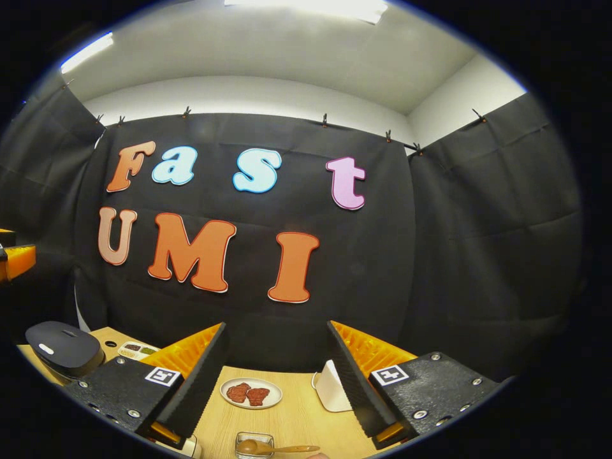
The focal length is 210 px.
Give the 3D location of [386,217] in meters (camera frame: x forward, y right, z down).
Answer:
(0.888, 0.368, -0.061)

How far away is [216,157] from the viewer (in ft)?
2.585

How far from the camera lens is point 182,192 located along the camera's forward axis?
733 mm

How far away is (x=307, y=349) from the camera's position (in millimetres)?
708

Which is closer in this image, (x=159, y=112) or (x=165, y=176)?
(x=165, y=176)

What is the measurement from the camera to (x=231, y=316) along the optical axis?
2.261ft

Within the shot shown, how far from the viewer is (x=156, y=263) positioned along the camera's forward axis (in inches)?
26.05

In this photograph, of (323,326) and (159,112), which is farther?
(159,112)

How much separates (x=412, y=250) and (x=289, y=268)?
58.8 cm

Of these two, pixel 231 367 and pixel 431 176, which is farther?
pixel 431 176

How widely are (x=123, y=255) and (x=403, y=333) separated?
1.331 m

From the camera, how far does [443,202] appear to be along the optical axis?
80.1 centimetres

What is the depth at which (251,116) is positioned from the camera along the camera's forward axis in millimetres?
863

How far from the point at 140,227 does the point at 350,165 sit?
1004 mm

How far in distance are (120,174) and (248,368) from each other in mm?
1193

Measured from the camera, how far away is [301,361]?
0.691m

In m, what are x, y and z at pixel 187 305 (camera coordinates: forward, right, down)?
(0.666, -0.461, 0.345)
